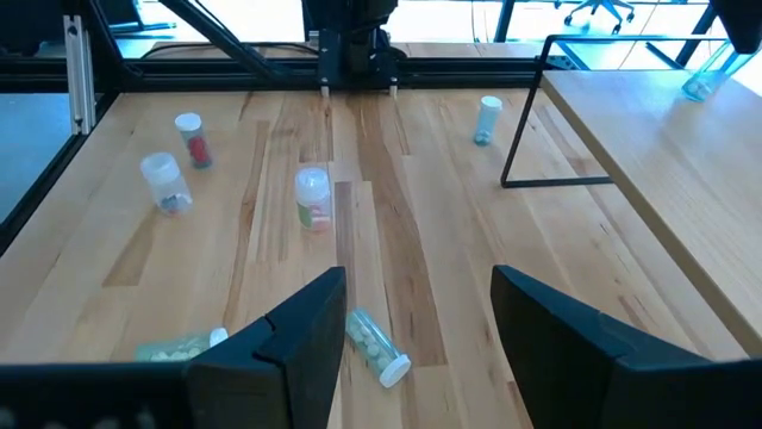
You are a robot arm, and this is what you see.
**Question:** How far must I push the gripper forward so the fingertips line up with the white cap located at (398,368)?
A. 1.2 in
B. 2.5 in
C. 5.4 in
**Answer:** C

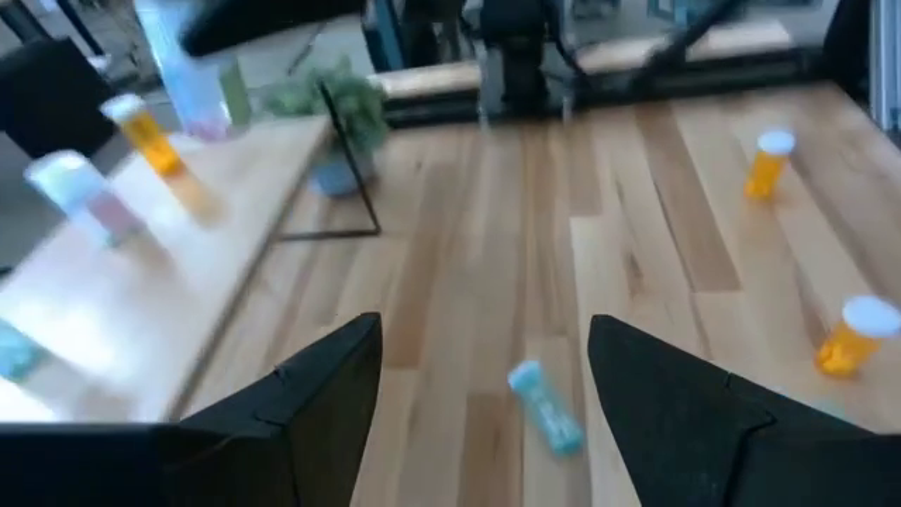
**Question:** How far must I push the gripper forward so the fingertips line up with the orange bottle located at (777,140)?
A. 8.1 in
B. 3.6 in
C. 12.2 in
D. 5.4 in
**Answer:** C

